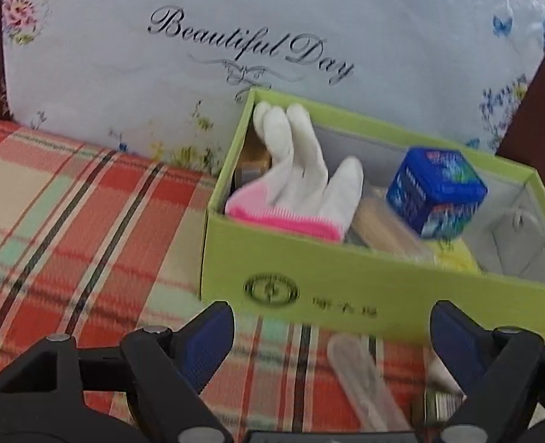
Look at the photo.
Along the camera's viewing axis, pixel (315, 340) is thirty-one centimetres out.
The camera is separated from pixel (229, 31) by thirty-three centimetres.
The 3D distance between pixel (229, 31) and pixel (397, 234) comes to twenty-one centimetres.
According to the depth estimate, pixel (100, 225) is thirty-four centimetres from the camera.
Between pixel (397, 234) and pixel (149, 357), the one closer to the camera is pixel (149, 357).
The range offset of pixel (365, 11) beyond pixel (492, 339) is twenty-one centimetres.
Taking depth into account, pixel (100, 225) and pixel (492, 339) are thirty centimetres apart.
